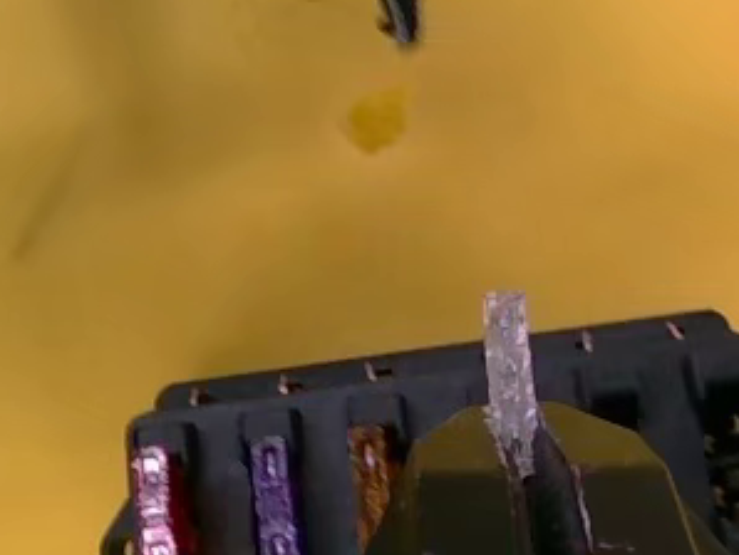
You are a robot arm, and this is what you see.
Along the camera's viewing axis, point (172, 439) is 0.134 m out.
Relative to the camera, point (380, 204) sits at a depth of 0.170 m.
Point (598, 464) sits 0.076 m from the camera.
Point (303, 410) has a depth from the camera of 0.135 m.
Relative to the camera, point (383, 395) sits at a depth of 0.133 m.
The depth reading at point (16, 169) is 0.180 m.
